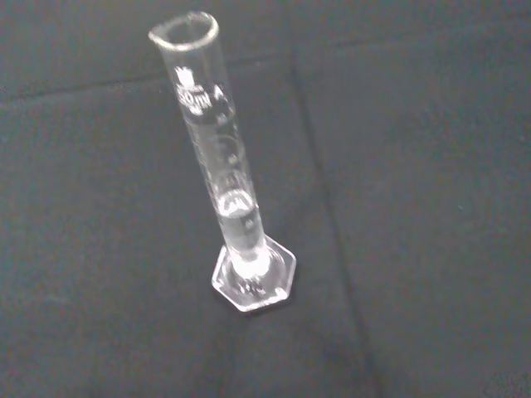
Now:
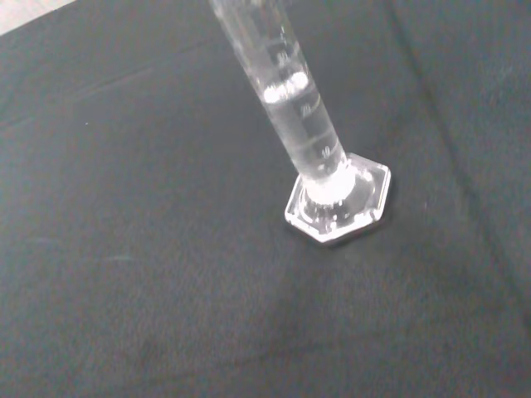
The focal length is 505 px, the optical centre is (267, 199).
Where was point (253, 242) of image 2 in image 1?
[183, 302]
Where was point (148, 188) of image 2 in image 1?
[81, 231]
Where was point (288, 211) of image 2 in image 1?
[215, 279]
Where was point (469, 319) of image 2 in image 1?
[342, 386]
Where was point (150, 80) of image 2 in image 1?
[74, 109]
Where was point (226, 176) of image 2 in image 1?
[157, 233]
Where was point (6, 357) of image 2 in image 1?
out of view
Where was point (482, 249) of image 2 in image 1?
[354, 333]
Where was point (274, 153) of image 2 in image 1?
[201, 219]
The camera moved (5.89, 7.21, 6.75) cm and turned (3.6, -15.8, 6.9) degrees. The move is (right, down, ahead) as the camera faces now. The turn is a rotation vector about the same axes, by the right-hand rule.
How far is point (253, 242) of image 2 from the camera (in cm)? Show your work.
Match in image 1: (183, 302)
Lens distortion: small
With the camera's turn undone = (183, 302) rotated by (-3.6, 15.8, -6.9) degrees = (338, 336)
Disparity in y = 336 - 242 = 94 px
Pixels from centre = 336 - 199 = 137 px
Depth = (focal length · move down - pixels from centre · move ahead) / disparity = (505 · 7.21 - 137 · 6.75) / 94 = (3641.05 - 924.75) / 94 = 2716.3 / 94 = 28.9 cm
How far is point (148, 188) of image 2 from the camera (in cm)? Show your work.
Match in image 1: (81, 231)
Lens distortion: small
With the camera's turn undone = (81, 231) rotated by (-3.6, 15.8, -6.9) degrees = (234, 273)
Disparity in x = 234 - 148 = 86 px
Pixels from centre = 234 - 267 = -33 px
Depth = (focal length · move right - pixels from centre · move ahead) / disparity = (505 · 5.89 - (-33) · 6.75) / 86 = (2974.45 - (-222.75)) / 86 = 3197.2 / 86 = 37.2 cm
